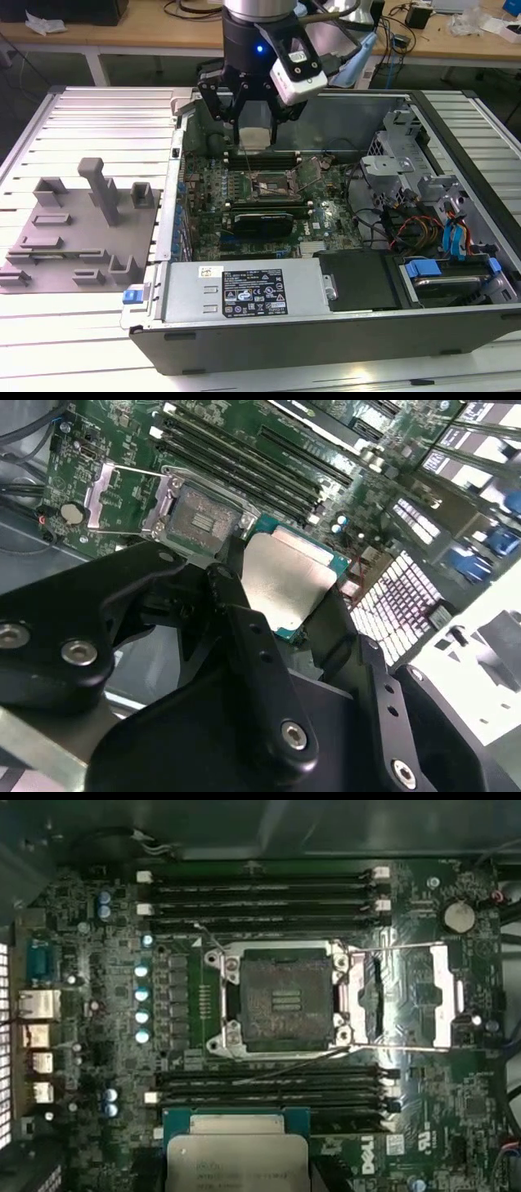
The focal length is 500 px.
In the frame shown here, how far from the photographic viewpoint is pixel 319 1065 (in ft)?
1.079

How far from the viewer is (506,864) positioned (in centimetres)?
36.0

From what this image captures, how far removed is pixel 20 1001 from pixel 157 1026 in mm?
84

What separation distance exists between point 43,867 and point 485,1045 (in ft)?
0.958

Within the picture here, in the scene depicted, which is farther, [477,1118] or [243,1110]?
[477,1118]

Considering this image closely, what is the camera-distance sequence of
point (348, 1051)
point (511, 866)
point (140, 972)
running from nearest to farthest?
1. point (140, 972)
2. point (348, 1051)
3. point (511, 866)

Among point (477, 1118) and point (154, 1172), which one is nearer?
point (154, 1172)

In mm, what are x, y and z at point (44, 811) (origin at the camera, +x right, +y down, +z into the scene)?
(-100, -86, 221)

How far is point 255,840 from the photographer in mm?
287

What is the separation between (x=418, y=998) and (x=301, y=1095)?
0.328 ft

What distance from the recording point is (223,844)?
0.296 metres

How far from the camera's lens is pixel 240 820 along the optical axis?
0.826 feet

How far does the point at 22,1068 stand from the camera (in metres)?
0.286

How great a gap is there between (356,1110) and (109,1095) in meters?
0.156

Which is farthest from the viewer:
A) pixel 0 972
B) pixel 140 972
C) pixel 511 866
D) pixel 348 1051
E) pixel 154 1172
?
pixel 511 866

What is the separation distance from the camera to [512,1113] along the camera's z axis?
338mm

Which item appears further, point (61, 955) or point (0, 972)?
point (61, 955)

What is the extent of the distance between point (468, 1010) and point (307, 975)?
0.109 meters

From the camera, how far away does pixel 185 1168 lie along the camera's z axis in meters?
0.146

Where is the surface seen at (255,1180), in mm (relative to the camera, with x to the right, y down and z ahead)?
(-2, 54, 148)

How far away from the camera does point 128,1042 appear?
12.44 inches

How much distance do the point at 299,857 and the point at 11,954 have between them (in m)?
0.188

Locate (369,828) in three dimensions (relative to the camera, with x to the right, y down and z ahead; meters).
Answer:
(0.060, -0.092, 0.281)
